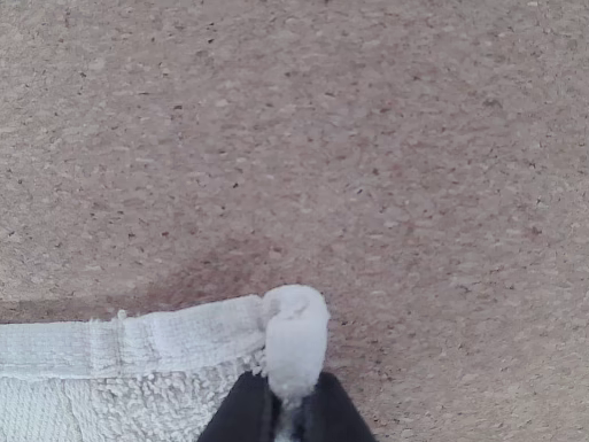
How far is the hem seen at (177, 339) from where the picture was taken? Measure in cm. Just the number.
10.2
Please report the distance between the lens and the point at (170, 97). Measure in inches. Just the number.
3.9
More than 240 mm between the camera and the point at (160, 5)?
No
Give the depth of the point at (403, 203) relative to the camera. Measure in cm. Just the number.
9.9
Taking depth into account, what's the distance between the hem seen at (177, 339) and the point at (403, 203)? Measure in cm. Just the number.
4.3
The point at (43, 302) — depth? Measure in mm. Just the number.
105
